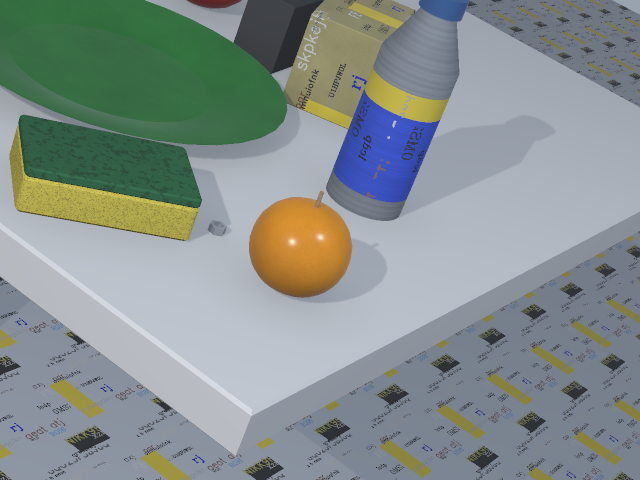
Of the spot at pixel (329,396) and the plate at pixel (136,71), the one farther from the camera is the plate at pixel (136,71).
The box at pixel (340,55) has a depth from the camera of 105.0 centimeters.
The distance from the camera to the spot at pixel (175,430) exceeds that to the bottle at pixel (398,112) by 120.2 centimeters.
